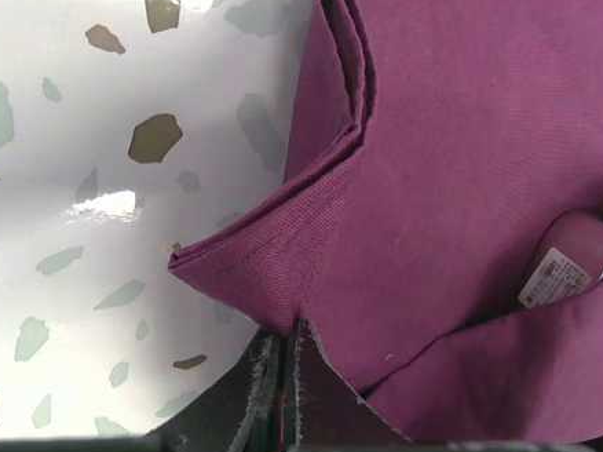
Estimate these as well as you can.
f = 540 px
Q: How far is pixel (65, 347) from where the picture was taken?
(1) 8.7 centimeters
(2) 19.0 centimeters
A: (2) 19.0 centimeters
Q: Tell me if pixel (472, 175) is nearer to the camera than 63 centimeters.
(1) No
(2) Yes
A: (2) Yes
Q: How far is pixel (537, 141) away from pixel (472, 175)?
(1) 4.5 centimeters
(2) 3.1 centimeters
A: (1) 4.5 centimeters
